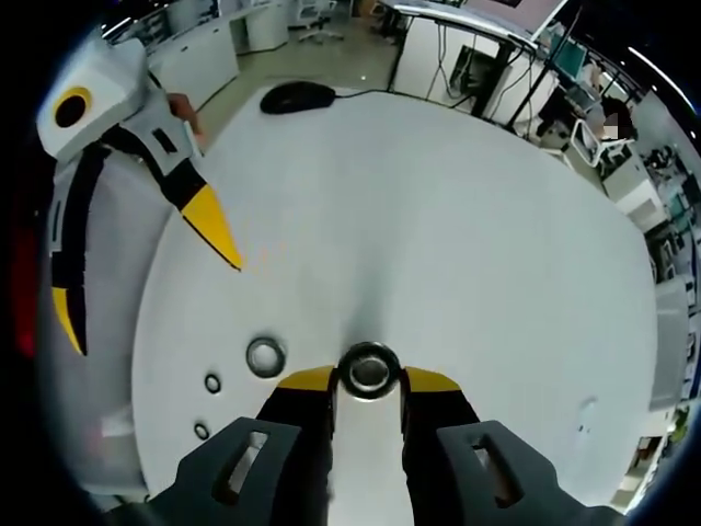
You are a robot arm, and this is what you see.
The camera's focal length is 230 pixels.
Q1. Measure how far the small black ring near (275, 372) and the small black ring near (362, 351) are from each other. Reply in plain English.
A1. Close to 0.086 metres.

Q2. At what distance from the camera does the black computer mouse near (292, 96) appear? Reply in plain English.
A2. Roughly 0.246 metres.

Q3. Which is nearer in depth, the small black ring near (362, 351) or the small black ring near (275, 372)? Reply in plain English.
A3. The small black ring near (362, 351) is nearer the lens.

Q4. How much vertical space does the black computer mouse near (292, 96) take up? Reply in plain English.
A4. I'd say 0.031 metres.

